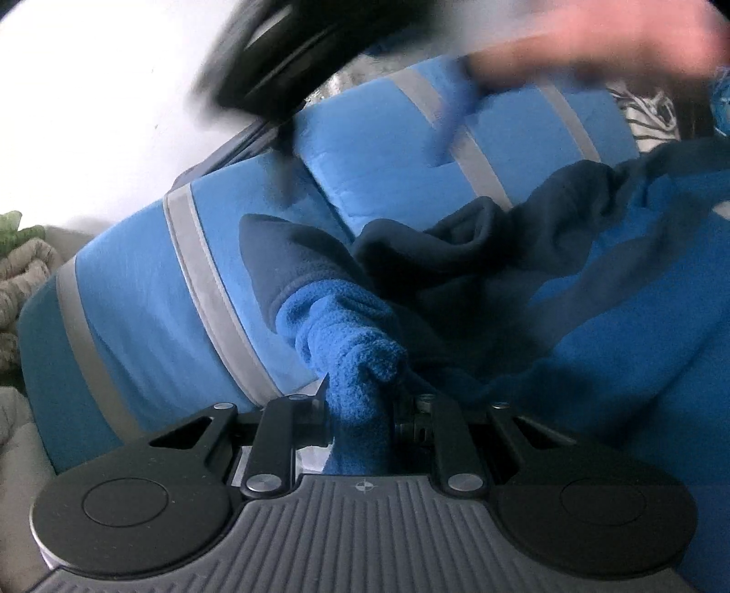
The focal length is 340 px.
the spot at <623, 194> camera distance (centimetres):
32.4
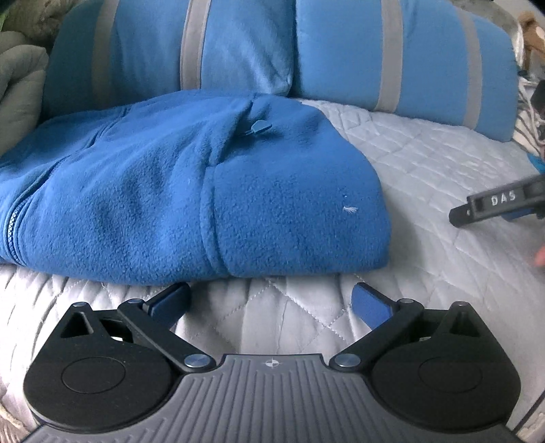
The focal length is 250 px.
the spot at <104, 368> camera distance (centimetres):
4.9
